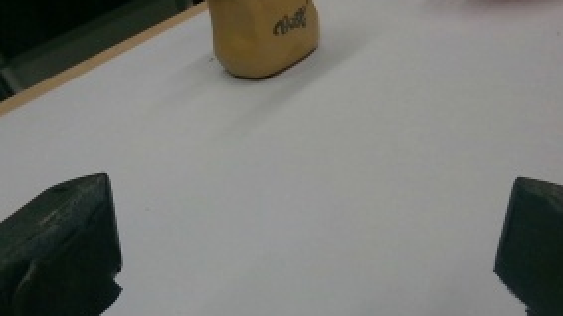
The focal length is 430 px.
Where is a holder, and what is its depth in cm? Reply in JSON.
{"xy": [259, 24], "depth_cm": 29.7}
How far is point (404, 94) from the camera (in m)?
0.27
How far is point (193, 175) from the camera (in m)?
0.25
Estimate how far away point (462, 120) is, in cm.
23.9
